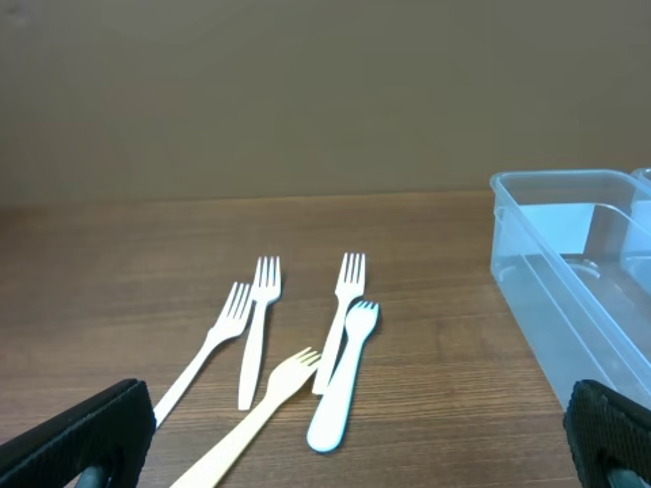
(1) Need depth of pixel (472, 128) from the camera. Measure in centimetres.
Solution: About 57.0 cm
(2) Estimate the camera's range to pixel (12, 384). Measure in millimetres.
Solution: About 352 mm
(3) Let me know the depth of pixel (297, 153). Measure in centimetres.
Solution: About 59.7 cm
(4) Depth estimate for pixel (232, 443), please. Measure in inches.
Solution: About 11.2 in
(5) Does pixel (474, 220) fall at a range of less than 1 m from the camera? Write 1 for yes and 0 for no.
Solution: 1
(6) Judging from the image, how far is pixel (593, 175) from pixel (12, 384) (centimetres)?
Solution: About 51.2 cm
